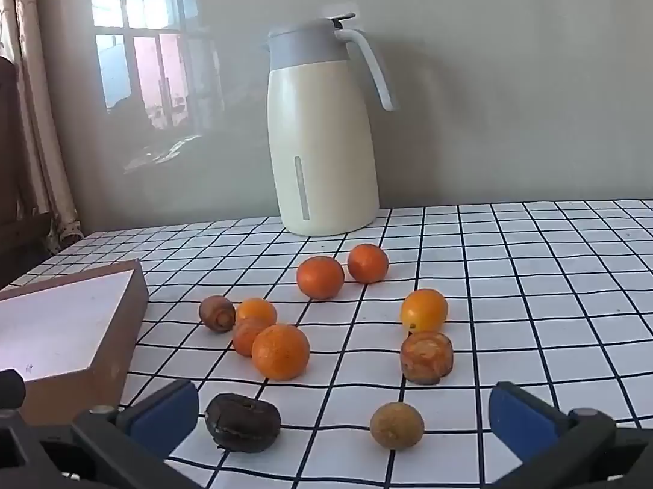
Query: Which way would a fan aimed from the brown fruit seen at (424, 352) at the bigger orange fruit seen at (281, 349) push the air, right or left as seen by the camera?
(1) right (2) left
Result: (2) left
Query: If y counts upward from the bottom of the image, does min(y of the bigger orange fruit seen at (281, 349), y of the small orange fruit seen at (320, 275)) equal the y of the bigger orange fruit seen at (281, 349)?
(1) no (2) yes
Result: (2) yes
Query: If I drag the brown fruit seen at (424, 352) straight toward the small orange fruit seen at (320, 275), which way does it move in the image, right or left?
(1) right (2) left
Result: (2) left
